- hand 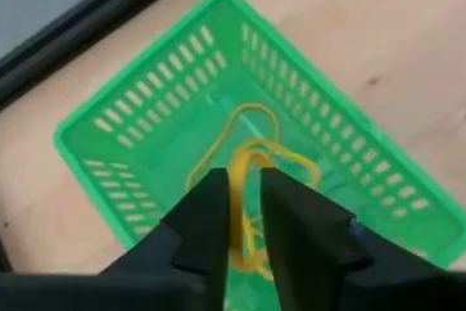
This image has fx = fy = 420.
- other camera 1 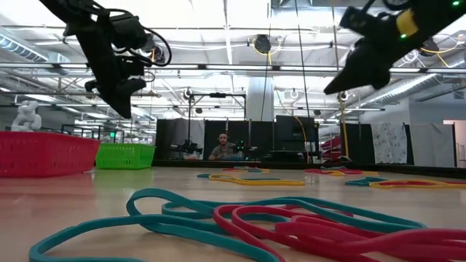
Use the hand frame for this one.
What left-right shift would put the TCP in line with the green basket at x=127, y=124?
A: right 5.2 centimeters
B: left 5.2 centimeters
B
